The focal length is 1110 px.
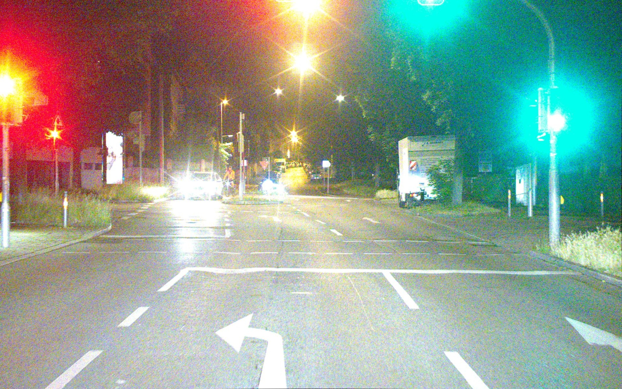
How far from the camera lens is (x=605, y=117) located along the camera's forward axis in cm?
6753

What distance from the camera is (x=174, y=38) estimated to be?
3623cm

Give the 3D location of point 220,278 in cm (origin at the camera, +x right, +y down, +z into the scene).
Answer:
(-127, 125, 1588)

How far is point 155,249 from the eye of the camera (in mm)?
21509

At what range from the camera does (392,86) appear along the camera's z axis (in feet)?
186

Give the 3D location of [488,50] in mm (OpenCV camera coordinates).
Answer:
(6229, -4807, 38449)

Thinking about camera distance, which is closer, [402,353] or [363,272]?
[402,353]

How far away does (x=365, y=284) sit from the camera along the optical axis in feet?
49.5

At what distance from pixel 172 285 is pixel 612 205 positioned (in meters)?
29.1

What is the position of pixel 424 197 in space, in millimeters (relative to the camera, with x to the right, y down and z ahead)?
(4808, 290, 46065)

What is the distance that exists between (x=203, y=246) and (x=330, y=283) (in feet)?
25.9

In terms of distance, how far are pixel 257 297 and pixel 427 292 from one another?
230cm

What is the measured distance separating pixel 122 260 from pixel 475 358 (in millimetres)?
10718

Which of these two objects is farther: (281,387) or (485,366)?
(485,366)

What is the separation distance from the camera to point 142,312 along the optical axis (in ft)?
38.7

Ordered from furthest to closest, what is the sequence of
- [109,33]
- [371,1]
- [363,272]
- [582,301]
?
1. [371,1]
2. [109,33]
3. [363,272]
4. [582,301]

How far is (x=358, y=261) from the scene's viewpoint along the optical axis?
62.6ft

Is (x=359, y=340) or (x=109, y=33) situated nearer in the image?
(x=359, y=340)

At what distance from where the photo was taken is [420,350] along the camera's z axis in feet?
31.2

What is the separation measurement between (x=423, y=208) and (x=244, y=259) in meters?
25.0

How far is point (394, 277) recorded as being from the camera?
1617 cm

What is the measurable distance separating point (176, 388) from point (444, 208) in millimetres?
34587

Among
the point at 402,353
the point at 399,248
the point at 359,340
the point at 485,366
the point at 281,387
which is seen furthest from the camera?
the point at 399,248
